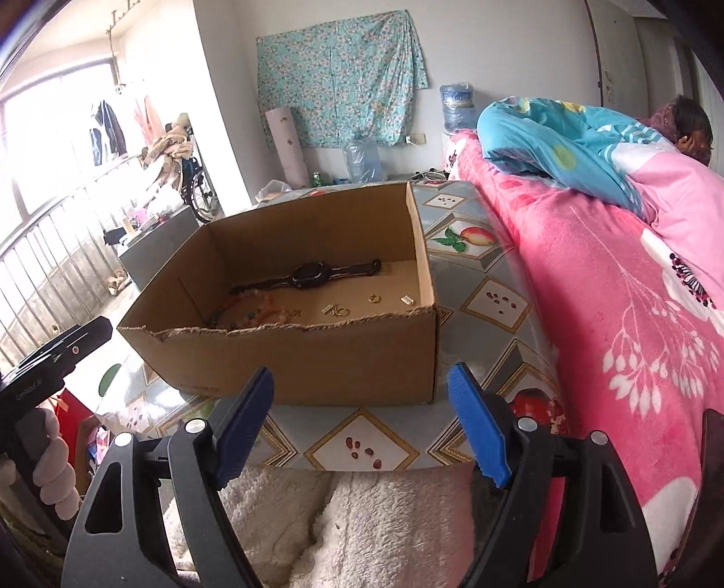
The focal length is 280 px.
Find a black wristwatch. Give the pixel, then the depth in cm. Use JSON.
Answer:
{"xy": [310, 276], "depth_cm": 36.9}

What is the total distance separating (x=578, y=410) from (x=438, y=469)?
0.455ft

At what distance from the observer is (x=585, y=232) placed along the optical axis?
0.287 metres

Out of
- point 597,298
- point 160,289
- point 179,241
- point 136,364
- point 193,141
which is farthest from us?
point 193,141

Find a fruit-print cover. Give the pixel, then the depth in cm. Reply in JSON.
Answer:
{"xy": [489, 317], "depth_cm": 26.3}

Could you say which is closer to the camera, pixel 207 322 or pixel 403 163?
pixel 207 322

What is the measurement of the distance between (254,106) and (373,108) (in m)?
0.959

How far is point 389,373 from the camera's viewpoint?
183 mm

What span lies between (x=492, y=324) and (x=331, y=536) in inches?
9.46

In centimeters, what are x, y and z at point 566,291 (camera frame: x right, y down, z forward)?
(23.2, -1.0, 24.8)

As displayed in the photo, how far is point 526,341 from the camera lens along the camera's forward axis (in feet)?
0.766

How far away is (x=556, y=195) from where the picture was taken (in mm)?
366

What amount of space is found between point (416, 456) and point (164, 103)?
3004mm

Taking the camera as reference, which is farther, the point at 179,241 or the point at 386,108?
the point at 386,108

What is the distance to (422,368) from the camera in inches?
6.95

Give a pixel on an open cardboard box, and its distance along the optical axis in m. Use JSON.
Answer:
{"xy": [317, 362], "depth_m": 0.179}

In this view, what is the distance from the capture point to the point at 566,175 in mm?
365

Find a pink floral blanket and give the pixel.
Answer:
(634, 339)

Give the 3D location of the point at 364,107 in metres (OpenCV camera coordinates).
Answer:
(0.041, -1.485, 1.791)

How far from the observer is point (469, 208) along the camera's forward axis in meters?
0.452

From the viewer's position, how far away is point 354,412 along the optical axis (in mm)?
226
